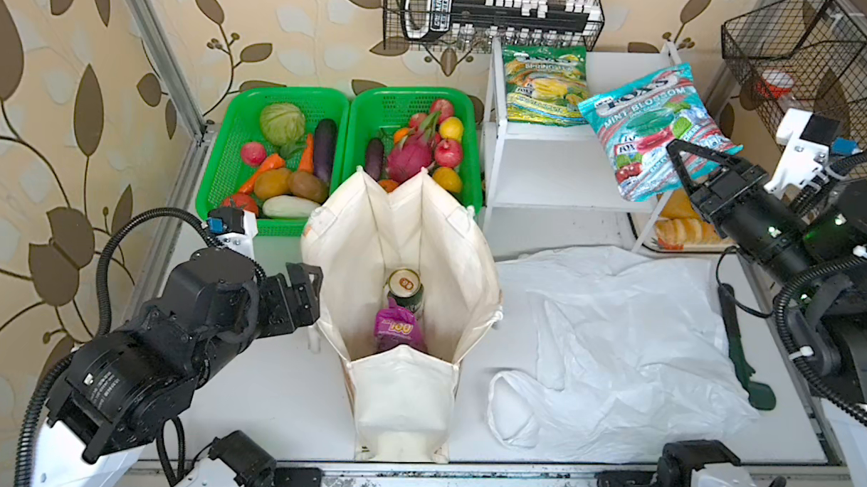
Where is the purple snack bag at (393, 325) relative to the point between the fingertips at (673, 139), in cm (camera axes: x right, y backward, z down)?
-31.8, -20.3, 26.3
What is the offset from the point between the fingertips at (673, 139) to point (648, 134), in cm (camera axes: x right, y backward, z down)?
-2.1, -1.6, -0.7
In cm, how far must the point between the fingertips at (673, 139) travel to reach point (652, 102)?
5.8
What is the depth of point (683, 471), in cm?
65.2
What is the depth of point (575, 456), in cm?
77.0
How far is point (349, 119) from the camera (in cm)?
111.2
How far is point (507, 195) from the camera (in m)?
0.900
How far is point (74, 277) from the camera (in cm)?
84.6
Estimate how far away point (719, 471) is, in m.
0.630
